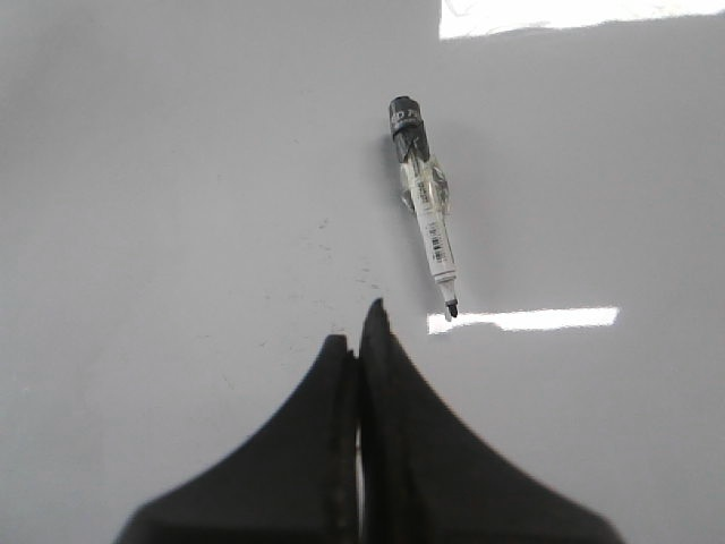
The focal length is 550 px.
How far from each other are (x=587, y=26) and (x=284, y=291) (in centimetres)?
26.5

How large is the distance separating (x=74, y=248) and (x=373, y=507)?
333mm

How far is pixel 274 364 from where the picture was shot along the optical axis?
1.117 ft

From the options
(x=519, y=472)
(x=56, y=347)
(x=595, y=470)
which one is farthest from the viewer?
(x=56, y=347)

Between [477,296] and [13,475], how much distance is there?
30.0 cm

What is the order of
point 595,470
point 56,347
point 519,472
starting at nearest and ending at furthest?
point 519,472 < point 595,470 < point 56,347

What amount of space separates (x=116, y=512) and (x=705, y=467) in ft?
1.11

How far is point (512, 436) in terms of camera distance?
0.32 m

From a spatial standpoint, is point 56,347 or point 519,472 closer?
point 519,472

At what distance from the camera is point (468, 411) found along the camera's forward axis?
0.33 metres

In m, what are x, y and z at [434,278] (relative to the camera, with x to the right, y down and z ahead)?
(0.042, 0.019, 0.329)

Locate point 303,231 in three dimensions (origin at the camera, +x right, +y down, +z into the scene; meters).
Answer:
(-0.039, -0.010, 0.356)

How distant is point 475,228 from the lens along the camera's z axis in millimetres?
350

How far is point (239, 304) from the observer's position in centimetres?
34.9

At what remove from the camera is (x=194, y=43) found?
38.5cm

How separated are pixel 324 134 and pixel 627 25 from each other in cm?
21.3

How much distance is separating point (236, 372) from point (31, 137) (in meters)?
0.21

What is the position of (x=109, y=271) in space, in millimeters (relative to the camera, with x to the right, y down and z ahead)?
(-162, 16, 357)

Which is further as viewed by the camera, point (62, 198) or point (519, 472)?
point (62, 198)

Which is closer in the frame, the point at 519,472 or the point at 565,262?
the point at 519,472

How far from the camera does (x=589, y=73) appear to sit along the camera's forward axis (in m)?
0.37

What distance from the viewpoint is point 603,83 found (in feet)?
1.19

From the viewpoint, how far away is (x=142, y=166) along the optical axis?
1.215 feet
